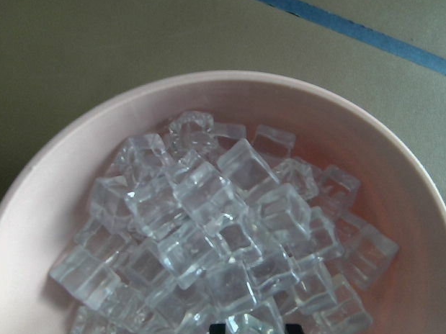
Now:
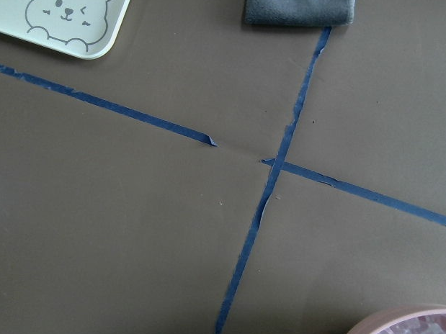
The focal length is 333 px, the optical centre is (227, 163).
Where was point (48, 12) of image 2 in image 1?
out of view
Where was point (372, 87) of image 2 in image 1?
out of view
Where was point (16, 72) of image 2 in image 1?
out of view
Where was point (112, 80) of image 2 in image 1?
out of view
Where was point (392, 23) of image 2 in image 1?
out of view
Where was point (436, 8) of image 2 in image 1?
out of view
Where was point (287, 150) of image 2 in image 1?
out of view
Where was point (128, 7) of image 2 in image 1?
out of view
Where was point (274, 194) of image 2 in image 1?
out of view
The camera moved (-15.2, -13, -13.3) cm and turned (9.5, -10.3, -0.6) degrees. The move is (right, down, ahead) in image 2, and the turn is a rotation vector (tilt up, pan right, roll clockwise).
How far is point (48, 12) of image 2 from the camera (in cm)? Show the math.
In image 1: out of view, so can't triangulate
Depth ≈ 41.7 cm
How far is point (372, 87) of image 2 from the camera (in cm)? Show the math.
In image 1: out of view, so can't triangulate
Depth ≈ 37.4 cm
